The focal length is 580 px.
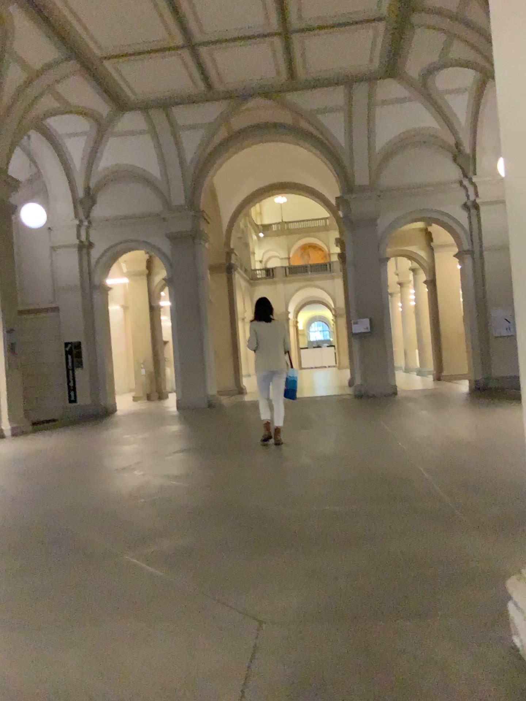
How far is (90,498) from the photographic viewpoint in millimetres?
4438

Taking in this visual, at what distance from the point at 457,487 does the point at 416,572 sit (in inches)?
63.1

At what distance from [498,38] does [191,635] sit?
7.39 ft

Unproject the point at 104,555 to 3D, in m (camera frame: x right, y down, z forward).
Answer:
(-0.85, 1.10, 3.08)

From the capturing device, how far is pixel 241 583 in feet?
8.43

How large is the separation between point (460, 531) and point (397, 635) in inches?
47.5

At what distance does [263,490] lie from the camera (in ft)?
14.2

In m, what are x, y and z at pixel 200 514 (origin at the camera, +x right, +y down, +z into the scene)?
(-0.42, 1.08, 3.78)

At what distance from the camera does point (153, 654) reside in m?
2.00

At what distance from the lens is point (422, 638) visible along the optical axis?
1.96 metres

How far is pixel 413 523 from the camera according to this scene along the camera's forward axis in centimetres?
326

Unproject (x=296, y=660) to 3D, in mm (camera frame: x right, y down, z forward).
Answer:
(103, 1012, 1889)

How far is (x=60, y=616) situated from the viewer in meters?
2.37

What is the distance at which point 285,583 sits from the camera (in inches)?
99.6

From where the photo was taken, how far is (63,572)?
2.88 m
